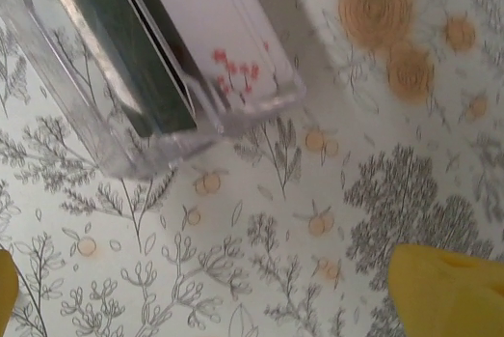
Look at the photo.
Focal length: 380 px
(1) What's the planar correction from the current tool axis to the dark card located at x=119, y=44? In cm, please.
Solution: 3.1 cm left and 3.7 cm up.
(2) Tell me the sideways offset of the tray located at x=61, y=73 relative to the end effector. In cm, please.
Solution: 6.4 cm left.
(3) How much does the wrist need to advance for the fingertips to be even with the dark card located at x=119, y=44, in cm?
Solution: 7.4 cm.
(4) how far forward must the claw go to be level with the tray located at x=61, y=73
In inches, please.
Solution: 3.9 in.
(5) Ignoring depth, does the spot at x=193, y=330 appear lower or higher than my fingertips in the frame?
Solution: Lower.
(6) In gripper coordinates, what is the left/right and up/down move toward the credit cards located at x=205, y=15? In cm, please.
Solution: 0.2 cm right and 4.9 cm up.
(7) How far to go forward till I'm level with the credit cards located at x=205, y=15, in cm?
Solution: 6.6 cm.
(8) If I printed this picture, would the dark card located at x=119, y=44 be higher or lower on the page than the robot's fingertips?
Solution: Higher.
